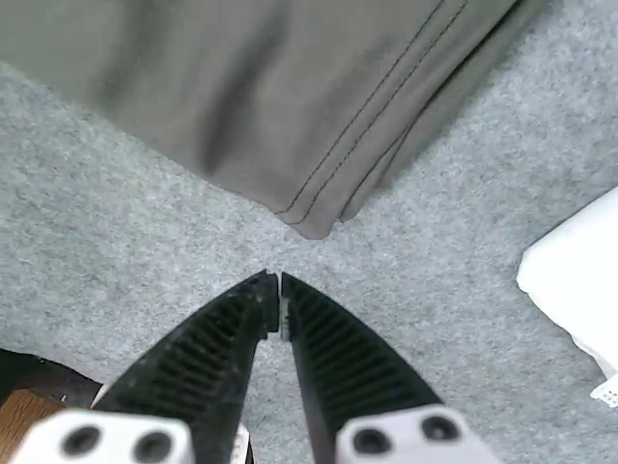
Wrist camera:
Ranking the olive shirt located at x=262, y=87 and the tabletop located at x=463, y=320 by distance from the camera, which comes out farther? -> the tabletop
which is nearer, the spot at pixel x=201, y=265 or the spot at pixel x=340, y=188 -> the spot at pixel x=340, y=188
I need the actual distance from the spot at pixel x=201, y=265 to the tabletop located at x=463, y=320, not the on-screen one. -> 14.1 centimeters
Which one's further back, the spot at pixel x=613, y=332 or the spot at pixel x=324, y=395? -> the spot at pixel x=613, y=332
